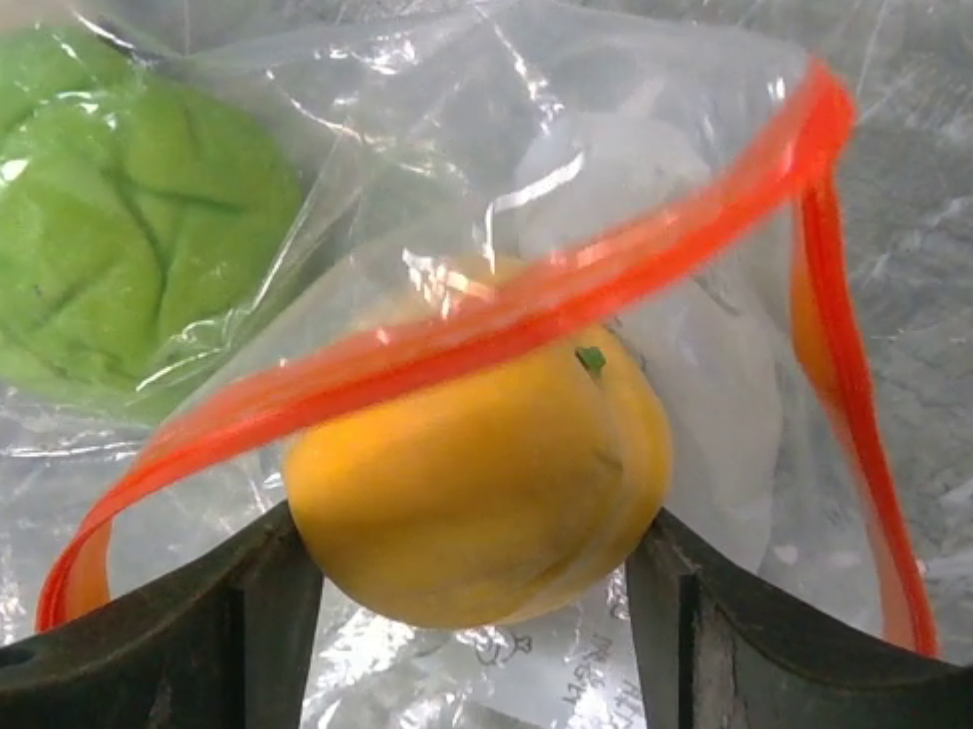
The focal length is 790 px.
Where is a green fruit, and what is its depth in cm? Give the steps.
Pixel: (105, 211)
Edges: (15, 383), (171, 80)
Size in pixels = √((171 − 15)² + (383 − 80)²) = 341 px
Real size ≈ 6.2 cm
Distance from the camera = focal length × real size / size in pixels = 790 × 6.2 / 341 = 14.4 cm
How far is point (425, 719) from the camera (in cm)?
18.2
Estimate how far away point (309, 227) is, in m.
0.163
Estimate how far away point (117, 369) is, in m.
0.142
